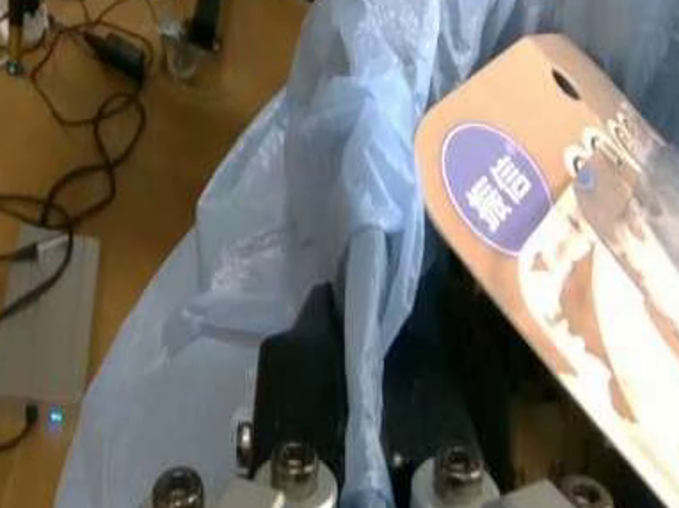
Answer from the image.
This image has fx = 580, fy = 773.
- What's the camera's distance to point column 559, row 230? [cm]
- That's 11.6 cm.
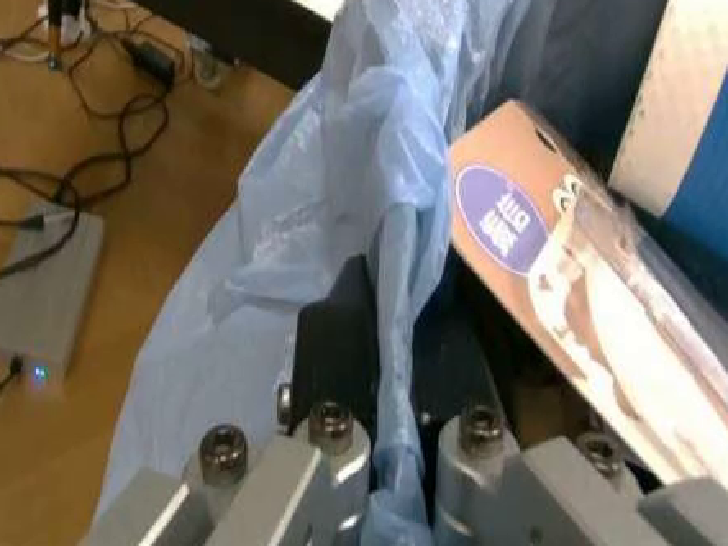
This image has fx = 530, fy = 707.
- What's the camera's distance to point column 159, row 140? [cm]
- That's 119.6 cm.
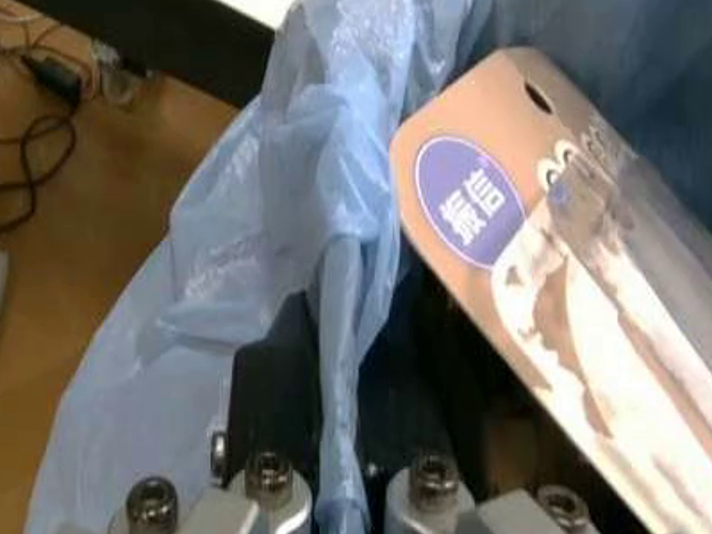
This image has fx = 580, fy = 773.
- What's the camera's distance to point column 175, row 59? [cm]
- That's 27.1 cm.
